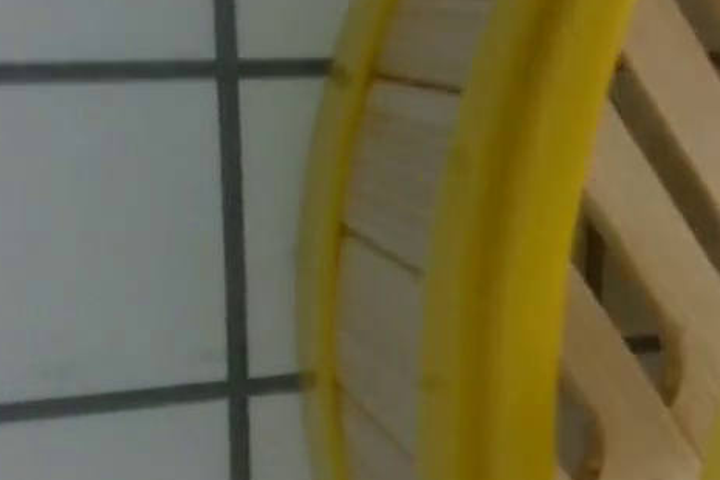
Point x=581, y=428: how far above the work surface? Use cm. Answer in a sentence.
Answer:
Point x=581, y=428 is 2.7 centimeters above the work surface.
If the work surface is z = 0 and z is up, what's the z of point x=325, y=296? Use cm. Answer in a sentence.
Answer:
Relative to the work surface, the height of point x=325, y=296 is 1.5 centimeters.
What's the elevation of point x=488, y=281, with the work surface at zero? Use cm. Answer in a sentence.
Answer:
Relative to the work surface, the height of point x=488, y=281 is 6.3 centimeters.
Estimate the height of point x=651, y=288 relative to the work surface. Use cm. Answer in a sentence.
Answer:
Relative to the work surface, the height of point x=651, y=288 is 2.9 centimeters.
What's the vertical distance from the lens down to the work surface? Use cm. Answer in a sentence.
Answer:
The lens's height over the work surface is 17.3 centimeters.
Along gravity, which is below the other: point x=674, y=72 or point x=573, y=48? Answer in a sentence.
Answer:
The one that's lower is point x=674, y=72.
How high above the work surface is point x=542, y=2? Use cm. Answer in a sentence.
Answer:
Measured up from the work surface, point x=542, y=2 is at 6.1 centimeters.
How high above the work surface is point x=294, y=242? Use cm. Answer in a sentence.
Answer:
Relative to the work surface, the height of point x=294, y=242 is 0.0 centimeters.
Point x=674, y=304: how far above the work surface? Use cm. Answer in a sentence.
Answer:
Relative to the work surface, the height of point x=674, y=304 is 2.9 centimeters.
